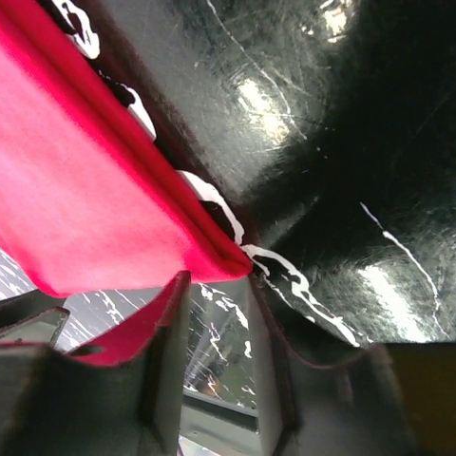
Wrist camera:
- the red cloth at <27, 144> left-right relation to gripper: Left
- the red cloth at <27, 144> distance along gripper axis: 5 cm
